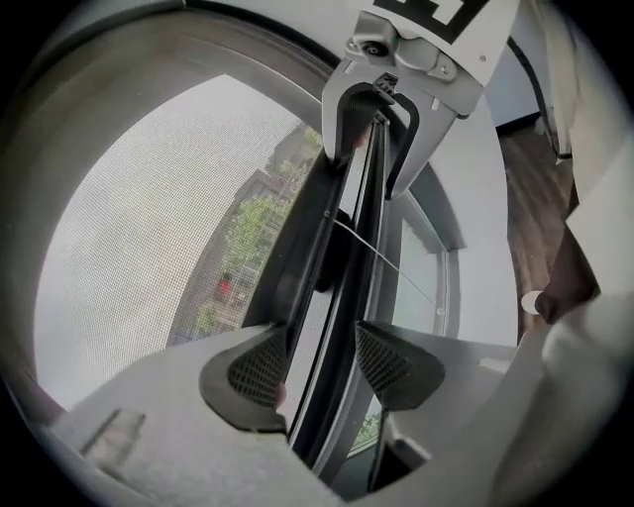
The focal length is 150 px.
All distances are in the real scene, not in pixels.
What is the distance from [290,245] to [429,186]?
608 mm

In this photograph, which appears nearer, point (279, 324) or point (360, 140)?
point (279, 324)

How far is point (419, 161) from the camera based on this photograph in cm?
9.2

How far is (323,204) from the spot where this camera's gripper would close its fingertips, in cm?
9.1

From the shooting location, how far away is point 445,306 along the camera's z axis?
2.034 feet

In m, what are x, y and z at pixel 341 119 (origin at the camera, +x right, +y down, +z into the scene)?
(0.020, -0.116, 0.106)

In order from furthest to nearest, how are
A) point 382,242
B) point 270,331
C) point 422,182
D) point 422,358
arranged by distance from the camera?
point 422,182
point 382,242
point 270,331
point 422,358

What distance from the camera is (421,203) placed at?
52.4 centimetres

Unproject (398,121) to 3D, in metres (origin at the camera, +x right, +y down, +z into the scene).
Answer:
(0.229, -0.369, 0.314)

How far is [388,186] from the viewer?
0.120 meters

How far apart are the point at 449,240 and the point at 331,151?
86.2cm

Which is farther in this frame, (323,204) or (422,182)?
(422,182)

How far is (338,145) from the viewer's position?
0.123m

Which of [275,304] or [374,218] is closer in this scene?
[275,304]

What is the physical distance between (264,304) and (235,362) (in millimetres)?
46

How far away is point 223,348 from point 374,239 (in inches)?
7.38

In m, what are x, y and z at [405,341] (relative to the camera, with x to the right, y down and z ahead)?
(0.046, 0.047, 0.065)

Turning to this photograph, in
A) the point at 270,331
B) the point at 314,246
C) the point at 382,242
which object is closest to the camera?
the point at 270,331

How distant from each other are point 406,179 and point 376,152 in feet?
0.714

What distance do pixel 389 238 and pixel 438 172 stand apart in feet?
1.461

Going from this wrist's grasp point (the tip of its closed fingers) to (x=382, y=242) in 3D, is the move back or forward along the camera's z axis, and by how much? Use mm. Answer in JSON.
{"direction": "forward", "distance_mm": 84}

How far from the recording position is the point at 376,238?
0.188 meters

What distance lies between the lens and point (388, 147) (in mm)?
285

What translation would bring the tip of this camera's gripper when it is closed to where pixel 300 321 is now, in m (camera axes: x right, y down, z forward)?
(-0.020, -0.007, -0.017)

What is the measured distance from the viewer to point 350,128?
0.114 meters

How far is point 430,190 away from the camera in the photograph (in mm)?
468

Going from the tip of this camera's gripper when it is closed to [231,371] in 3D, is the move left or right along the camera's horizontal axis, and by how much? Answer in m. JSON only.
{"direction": "left", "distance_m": 0.036}
